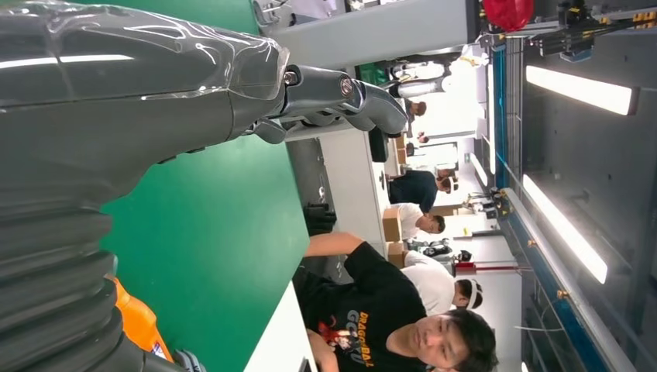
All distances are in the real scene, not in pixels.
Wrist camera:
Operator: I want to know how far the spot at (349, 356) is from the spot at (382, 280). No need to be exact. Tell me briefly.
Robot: approx 275 mm
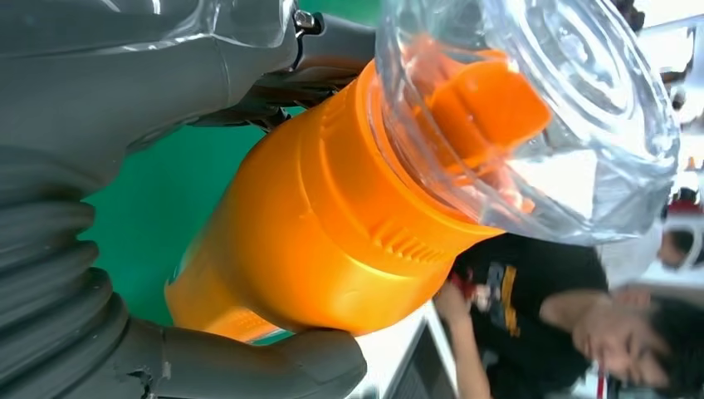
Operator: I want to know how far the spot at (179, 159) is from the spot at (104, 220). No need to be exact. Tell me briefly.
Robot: approx 103 mm
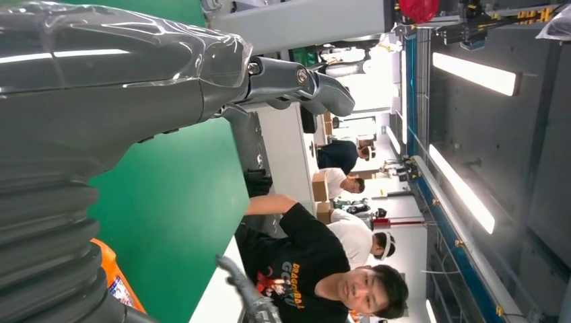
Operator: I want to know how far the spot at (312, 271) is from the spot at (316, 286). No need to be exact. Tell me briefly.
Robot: approx 55 mm
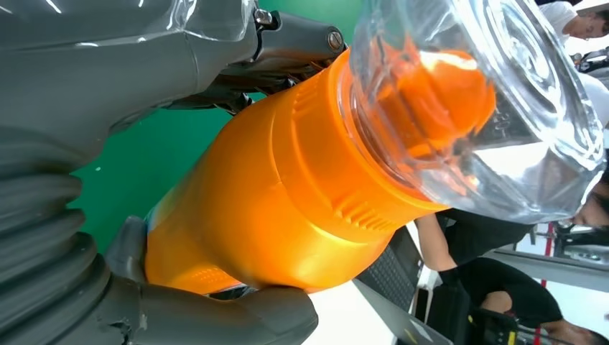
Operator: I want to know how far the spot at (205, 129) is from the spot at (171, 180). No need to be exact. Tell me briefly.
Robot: approx 92 mm
